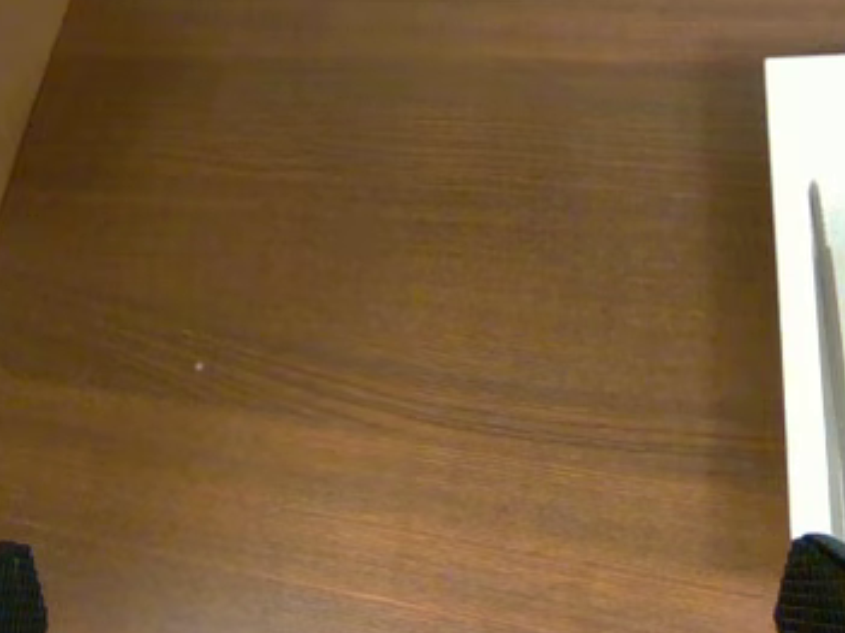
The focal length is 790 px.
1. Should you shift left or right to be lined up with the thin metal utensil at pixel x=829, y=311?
The side of the gripper that the thin metal utensil at pixel x=829, y=311 is on is the right.
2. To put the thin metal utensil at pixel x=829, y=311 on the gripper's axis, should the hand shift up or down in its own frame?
For pointing at the thin metal utensil at pixel x=829, y=311, the required vertical shift in gripper coordinates is down.
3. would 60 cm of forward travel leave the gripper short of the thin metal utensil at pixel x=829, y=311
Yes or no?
no
